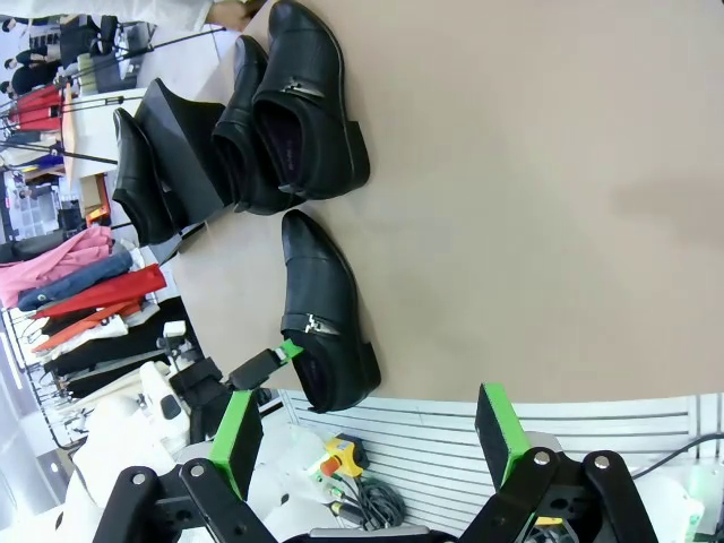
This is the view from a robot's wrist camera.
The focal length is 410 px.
the stand at x=181, y=141 depth from viewpoint (inches): 22.9
camera depth of pixel x=373, y=317 (inches): 20.9
camera proximity pixel x=353, y=410 vs pixel x=103, y=127: pixel x=353, y=410
the stand at x=181, y=141 → pixel x=98, y=134 length (inches): 105.5
depth reading for pixel x=474, y=190 (inches): 14.8
